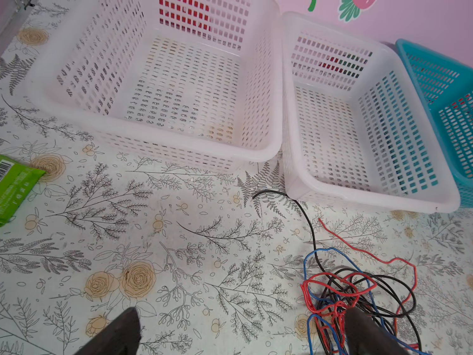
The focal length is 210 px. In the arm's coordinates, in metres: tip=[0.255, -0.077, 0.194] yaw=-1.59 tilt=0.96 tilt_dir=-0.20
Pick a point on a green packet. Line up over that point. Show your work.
Green packet: at (8, 181)
Where the gripper would land: (202, 316)
Gap right in the picture ≈ -0.235 m
Gap up in the picture ≈ 0.132 m
Picture right, in the arm's axes = (cos(yaw), sin(yaw)) = (cos(-1.59), sin(-1.59)) = (-0.019, -1.000)
Picture up, in the arm's axes = (-sin(yaw), cos(yaw)) = (1.000, -0.019)
Move = gap right * picture right + gap up * picture up = -0.235 * (-0.019, -1.000) + 0.132 * (1.000, -0.019) = (0.136, 0.232) m
Target = tip + move = (0.255, -0.077) + (0.136, 0.232) = (0.391, 0.155) m
Length of the move = sqrt(0.136^2 + 0.232^2) = 0.269 m
Lined up already (within 0.02 m)? 0.269 >= 0.02, so no
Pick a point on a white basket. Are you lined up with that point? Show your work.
White basket: at (161, 74)
Where the gripper would land: (202, 316)
Gap right in the picture ≈ -0.104 m
Gap up in the picture ≈ 0.360 m
Picture right, in the arm's axes = (cos(yaw), sin(yaw)) = (cos(-1.59), sin(-1.59)) = (-0.019, -1.000)
Picture up, in the arm's axes = (-sin(yaw), cos(yaw)) = (1.000, -0.019)
Move = gap right * picture right + gap up * picture up = -0.104 * (-0.019, -1.000) + 0.360 * (1.000, -0.019) = (0.362, 0.097) m
Target = tip + move = (0.255, -0.077) + (0.362, 0.097) = (0.617, 0.020) m
Length of the move = sqrt(0.362^2 + 0.097^2) = 0.375 m
Lined up (within 0.02 m)? 0.375 >= 0.02, so no
